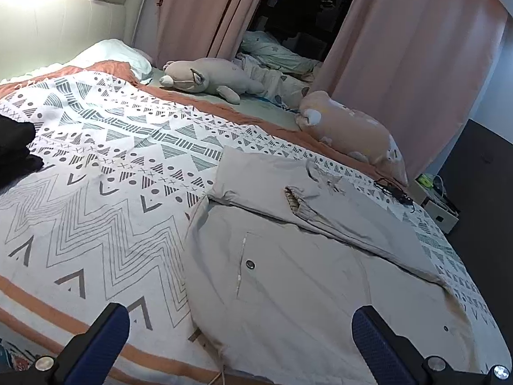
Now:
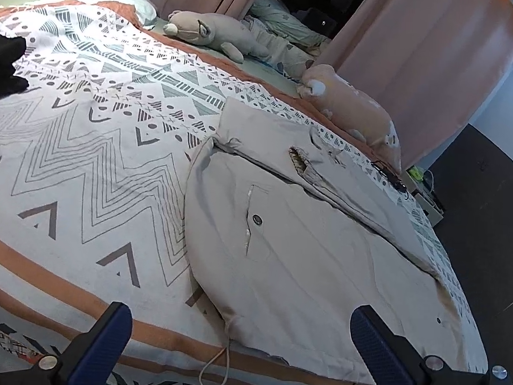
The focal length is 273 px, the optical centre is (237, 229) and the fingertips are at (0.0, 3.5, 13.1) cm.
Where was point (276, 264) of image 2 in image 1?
[264, 302]
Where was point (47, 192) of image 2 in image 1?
[74, 261]
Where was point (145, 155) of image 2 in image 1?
[150, 220]
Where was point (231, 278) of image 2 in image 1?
[222, 318]
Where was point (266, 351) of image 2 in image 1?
[251, 372]
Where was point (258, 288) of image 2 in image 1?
[248, 324]
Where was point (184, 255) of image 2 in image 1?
[186, 302]
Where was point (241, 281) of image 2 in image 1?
[232, 319]
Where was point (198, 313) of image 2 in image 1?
[199, 346]
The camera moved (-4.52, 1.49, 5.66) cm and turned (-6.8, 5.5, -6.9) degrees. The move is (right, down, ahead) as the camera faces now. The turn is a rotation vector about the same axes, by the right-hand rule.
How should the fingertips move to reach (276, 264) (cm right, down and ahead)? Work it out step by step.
Match in image 1: (264, 302)
Lens distortion: small
With the camera's turn undone = (264, 302) rotated by (6.8, -5.5, 6.9) degrees = (231, 269)
Shift in x = 231 − 276 = -45 px
Pixels from centre = 231 − 237 = -6 px
Depth = (focal length × move right − pixels from centre × move ahead) / shift = (273 × (-4.52) − (-6) × 5.66) / (-45) = (-1233.96 − (-33.96)) / (-45) = -1200 / (-45) = 26.7 cm
Right of the camera = (x − centre x) × depth / focal length = (276 − 237) × 26.7 / 273 = 3.8 cm
Down from the camera = (y − centre y) × depth / focal length = (264 − 229) × 26.7 / 273 = 3.4 cm
From the fingertips = (right, down, depth) − fingertips = (3.8, 3.4, 26.7) − (0.0, 3.5, 13.1) = (3.8, -0.1, 13.6) cm
If I closed now, would that point be between the fingertips? no
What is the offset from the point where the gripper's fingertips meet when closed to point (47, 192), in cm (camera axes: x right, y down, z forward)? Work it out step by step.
Match in image 1: (74, 261)
Lens distortion: too large to triangulate
Depth by eye ≈ 19.0 cm
Right of the camera ≈ -16.3 cm
Down from the camera ≈ -3.2 cm
From the fingertips = (right, down, depth) − fingertips = (-16.3, -3.2, 19.0) − (0.0, 3.5, 13.1) = (-16.3, -6.7, 5.9) cm
If I closed now, would that point be between the fingertips? no
